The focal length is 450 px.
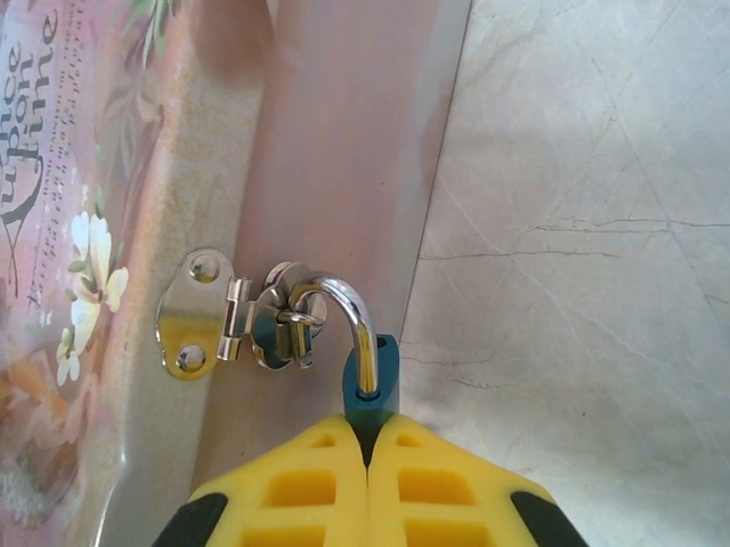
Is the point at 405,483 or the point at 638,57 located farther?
the point at 638,57

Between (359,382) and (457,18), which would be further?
(457,18)

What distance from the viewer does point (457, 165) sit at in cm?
13.6

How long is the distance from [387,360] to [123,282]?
5.4 centimetres

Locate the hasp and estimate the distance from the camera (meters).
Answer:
(194, 316), 0.079 meters

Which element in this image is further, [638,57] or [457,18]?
[457,18]

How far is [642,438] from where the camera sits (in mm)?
101

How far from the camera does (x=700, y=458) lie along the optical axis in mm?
94

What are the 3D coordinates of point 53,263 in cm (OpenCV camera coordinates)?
(-6.8, -0.3, 9.9)

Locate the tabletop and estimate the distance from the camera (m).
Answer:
(593,228), 0.111 m

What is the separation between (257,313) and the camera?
0.094 meters

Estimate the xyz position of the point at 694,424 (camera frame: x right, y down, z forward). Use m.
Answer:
(0.072, 0.032, 0.095)

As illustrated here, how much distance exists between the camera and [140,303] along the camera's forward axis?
7.5 centimetres

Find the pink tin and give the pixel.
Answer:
[331, 137]

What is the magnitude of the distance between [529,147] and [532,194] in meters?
0.013

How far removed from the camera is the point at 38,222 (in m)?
0.106

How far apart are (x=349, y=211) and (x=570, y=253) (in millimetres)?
58

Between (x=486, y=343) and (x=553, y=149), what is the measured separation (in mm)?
55

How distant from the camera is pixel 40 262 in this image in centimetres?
10.3

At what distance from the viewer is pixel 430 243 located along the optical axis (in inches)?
5.46
